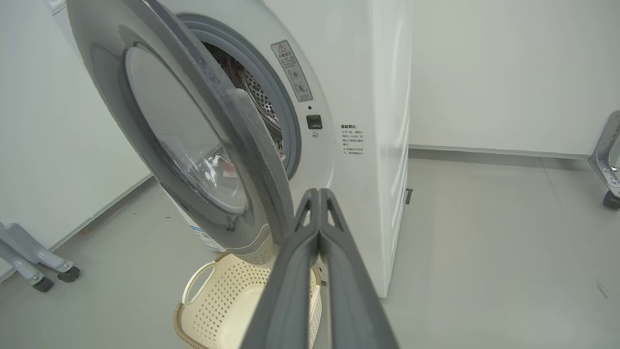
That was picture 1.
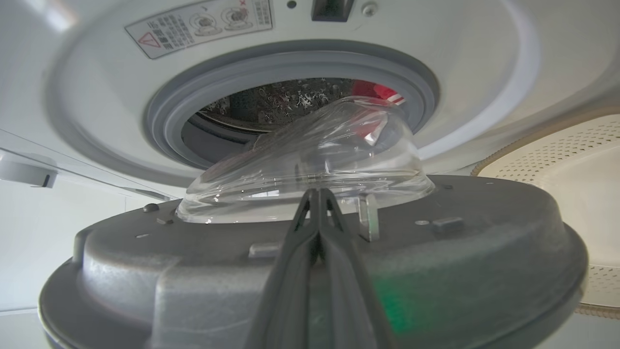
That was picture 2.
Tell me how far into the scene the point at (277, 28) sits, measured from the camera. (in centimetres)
12.7

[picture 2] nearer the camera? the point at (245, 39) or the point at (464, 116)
point at (245, 39)

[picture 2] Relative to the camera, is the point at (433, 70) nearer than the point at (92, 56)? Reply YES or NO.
NO

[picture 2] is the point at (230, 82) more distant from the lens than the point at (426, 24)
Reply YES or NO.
YES

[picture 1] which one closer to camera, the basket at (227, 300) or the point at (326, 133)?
point at (326, 133)

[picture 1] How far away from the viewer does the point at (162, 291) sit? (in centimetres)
67.8

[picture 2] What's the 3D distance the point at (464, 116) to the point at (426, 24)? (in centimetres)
13.4

